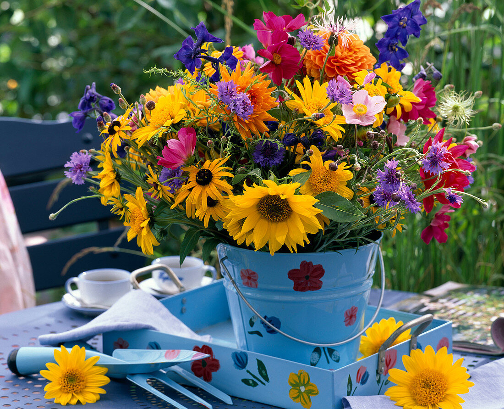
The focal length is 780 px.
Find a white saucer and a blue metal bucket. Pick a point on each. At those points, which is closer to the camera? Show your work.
White saucer: pixel (161, 293), depth ~ 150.6 cm
Blue metal bucket: pixel (298, 301), depth ~ 104.8 cm
Comparison: 104.8 < 150.6
Closer: blue metal bucket
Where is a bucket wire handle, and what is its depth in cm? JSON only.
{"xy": [303, 341], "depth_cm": 105.5}
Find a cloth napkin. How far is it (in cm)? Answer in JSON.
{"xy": [127, 320], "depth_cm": 118.4}
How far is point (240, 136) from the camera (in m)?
1.01
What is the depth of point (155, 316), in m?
1.21
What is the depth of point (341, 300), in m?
1.06
